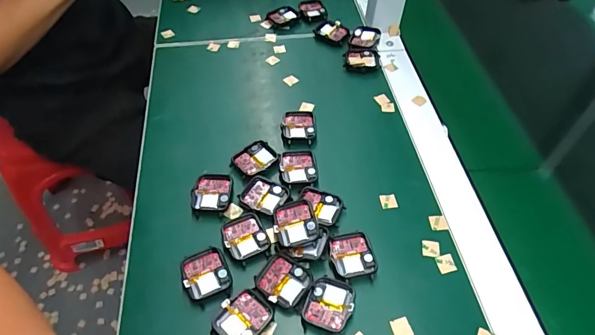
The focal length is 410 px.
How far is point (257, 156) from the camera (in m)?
0.428
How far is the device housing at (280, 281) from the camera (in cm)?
34.7
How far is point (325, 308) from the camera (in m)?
0.331
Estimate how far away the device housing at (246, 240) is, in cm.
37.5
